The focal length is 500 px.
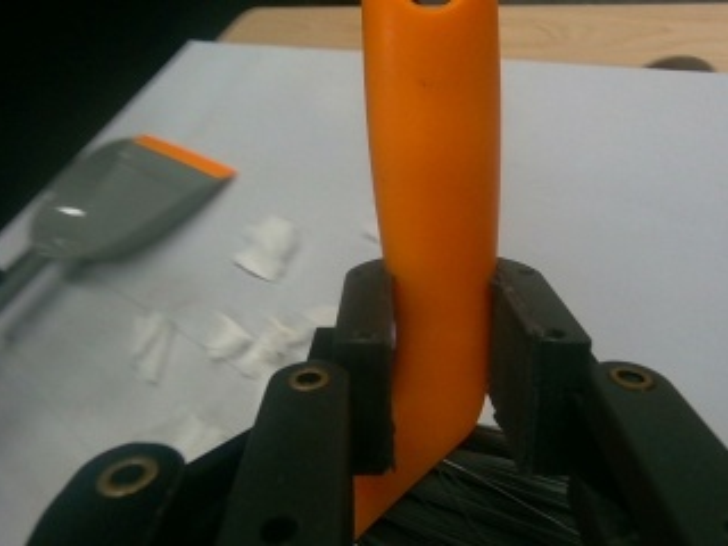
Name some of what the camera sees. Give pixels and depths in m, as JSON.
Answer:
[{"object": "orange handle", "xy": [433, 171], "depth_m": 0.082}]

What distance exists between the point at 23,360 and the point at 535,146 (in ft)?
1.40

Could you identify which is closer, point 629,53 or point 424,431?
point 424,431

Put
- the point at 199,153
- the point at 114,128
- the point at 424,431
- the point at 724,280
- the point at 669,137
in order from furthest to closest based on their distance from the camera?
the point at 114,128
the point at 199,153
the point at 669,137
the point at 724,280
the point at 424,431

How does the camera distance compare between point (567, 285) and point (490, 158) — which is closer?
point (490, 158)

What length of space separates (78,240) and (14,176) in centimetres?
22.5

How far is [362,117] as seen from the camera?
1.335ft

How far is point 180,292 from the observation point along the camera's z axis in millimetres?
384

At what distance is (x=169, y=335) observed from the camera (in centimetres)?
36.3

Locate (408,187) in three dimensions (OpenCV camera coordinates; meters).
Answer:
(0.008, -0.015, 0.084)

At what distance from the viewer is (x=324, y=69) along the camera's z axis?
47.0 cm

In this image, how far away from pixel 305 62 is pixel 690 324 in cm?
41.1

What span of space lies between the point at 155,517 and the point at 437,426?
0.06 m

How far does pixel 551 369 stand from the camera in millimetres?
73

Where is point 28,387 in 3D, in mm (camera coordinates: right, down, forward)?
(-257, 88, 394)

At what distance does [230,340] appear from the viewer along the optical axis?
1.094 feet

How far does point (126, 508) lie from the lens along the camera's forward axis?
53mm

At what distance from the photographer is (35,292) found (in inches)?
18.16
